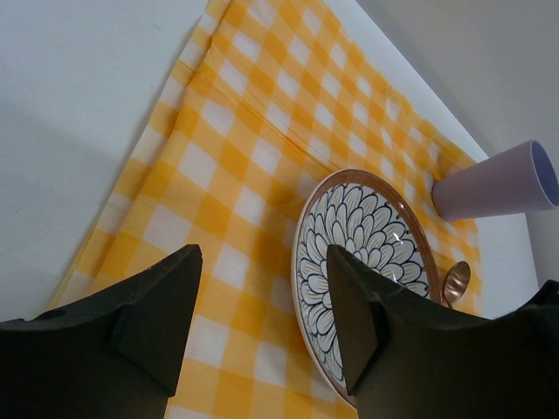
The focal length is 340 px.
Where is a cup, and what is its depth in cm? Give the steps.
Location: (513, 182)
Edge pixels: (491, 157), (498, 215)
Apparent span = sqrt((498 - 491)^2 + (215 - 157)^2) = 58 px
Physical span: about 7.3 cm
Distance = focal length * physical span / apparent span = 340 * 7.3 / 58 = 42.8 cm
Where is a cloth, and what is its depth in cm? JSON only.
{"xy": [286, 106], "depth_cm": 31.7}
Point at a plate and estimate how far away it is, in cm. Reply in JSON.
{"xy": [354, 211], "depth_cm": 33.3}
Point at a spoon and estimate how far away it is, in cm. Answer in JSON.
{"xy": [457, 279], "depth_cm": 41.0}
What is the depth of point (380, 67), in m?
0.485
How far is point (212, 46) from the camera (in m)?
0.273
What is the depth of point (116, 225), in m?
0.196
